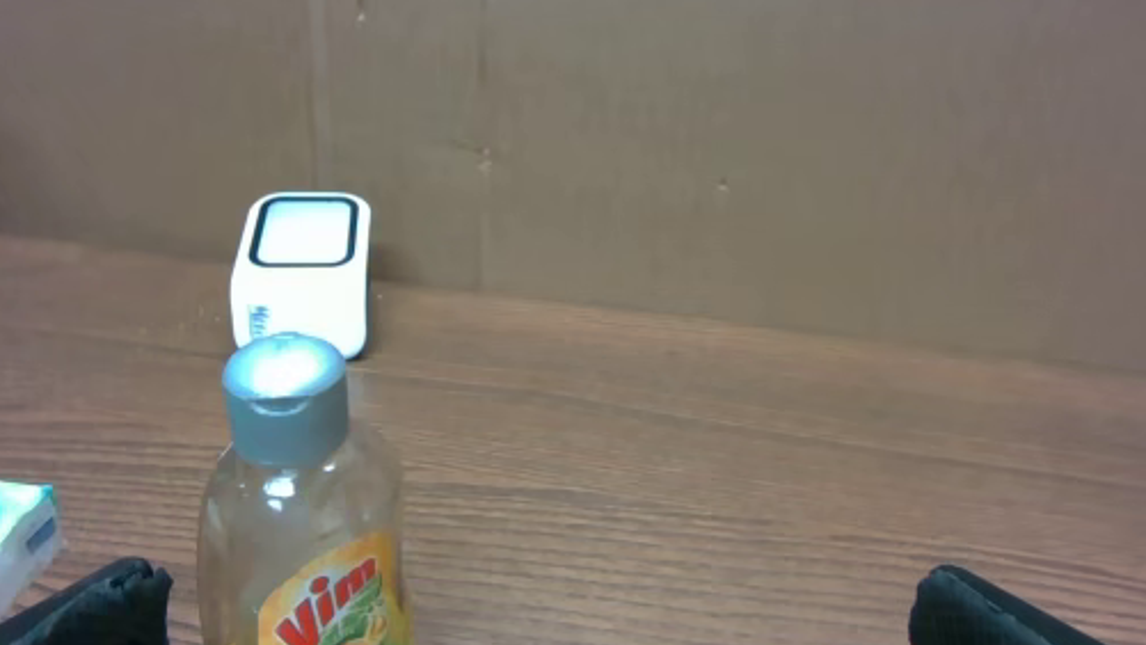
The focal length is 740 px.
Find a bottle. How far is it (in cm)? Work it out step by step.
Pixel: (303, 595)
Opposite edges: (200, 546), (399, 535)
Apparent span = sqrt((399 - 200)^2 + (546 - 535)^2) = 199 px
True span: about 5.5 cm
Depth = focal length * true span / apparent span = 740 * 5.5 / 199 = 20.5 cm
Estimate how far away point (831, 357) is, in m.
0.577
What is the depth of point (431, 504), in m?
0.393
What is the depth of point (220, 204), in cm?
67.2
